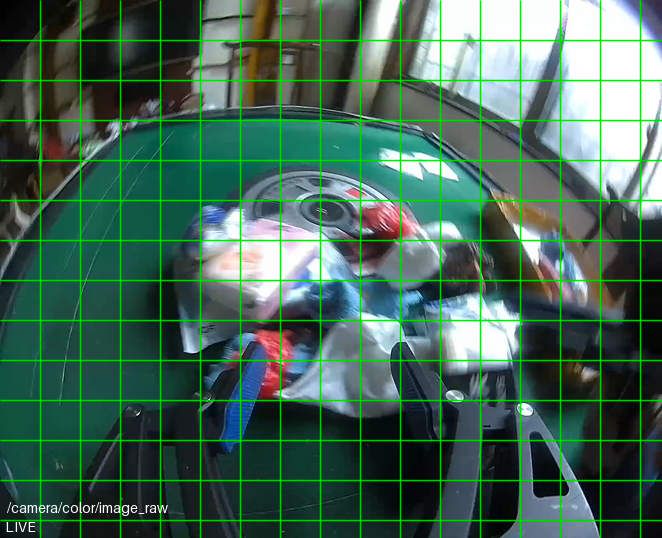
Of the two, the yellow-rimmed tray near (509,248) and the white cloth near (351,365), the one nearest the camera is the white cloth.
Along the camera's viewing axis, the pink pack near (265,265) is 15.1 cm out.
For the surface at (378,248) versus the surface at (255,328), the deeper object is the surface at (378,248).
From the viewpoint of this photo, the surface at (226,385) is 7.9 cm away.
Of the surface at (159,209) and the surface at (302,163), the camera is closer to the surface at (159,209).
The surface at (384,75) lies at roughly 157.0 cm from the camera.
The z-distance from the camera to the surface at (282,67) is 154.4 cm.
